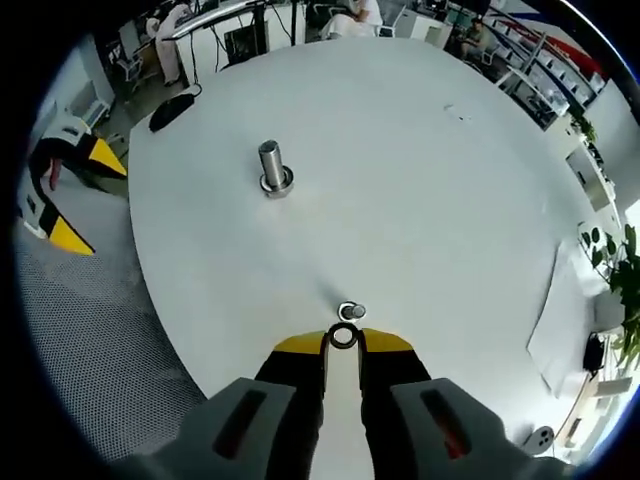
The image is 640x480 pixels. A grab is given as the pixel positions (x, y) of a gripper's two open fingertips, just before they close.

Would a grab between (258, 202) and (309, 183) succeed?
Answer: No

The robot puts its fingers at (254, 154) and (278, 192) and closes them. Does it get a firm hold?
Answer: Yes

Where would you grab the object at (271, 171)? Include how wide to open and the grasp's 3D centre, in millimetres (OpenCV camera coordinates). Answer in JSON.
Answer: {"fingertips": [[252, 176], [293, 159]], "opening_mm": 44, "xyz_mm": [-62, -71, 196]}

